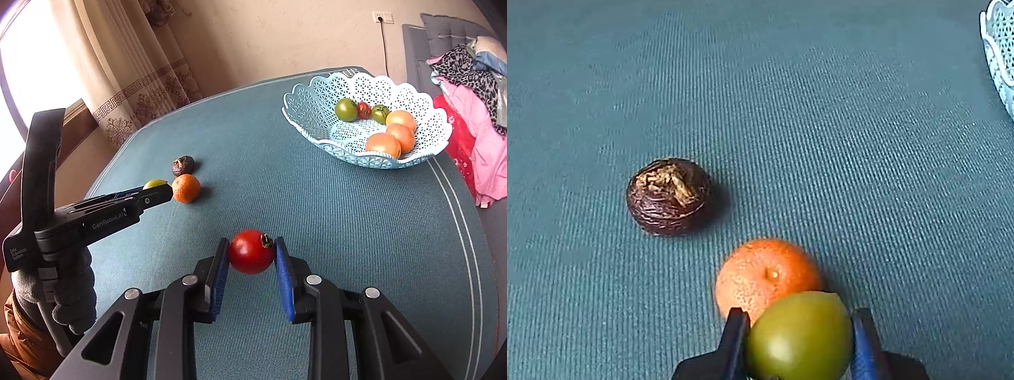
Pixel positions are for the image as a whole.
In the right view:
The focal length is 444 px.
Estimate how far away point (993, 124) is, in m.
0.273
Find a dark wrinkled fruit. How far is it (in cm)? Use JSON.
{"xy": [668, 196], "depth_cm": 18.3}
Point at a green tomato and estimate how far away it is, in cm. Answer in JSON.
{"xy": [799, 344], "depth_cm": 10.3}
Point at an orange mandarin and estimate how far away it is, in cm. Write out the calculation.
Position in the image: (761, 277)
Edge pixels: (714, 301), (808, 253)
Span in pixels = sqrt((808 - 714)^2 + (301 - 253)^2) = 106 px
Real span: about 3.9 cm
Depth = focal length * real span / span in pixels = 444 * 3.9 / 106 = 16.3 cm
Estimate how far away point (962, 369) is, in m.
0.170
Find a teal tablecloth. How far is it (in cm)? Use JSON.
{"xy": [514, 100], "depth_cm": 24.3}
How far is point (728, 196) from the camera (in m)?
0.213
